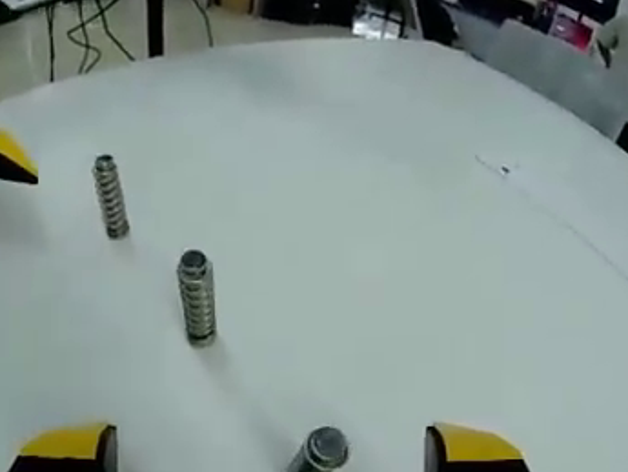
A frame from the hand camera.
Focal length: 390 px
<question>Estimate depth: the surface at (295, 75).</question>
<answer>Roughly 0.545 m from the viewpoint.</answer>
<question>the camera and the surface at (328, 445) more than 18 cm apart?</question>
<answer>No</answer>
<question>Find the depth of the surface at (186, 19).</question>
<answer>It's about 3.530 m away.</answer>
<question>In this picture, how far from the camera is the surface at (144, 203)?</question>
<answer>0.272 m from the camera.</answer>
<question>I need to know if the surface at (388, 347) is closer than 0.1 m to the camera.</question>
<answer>No</answer>
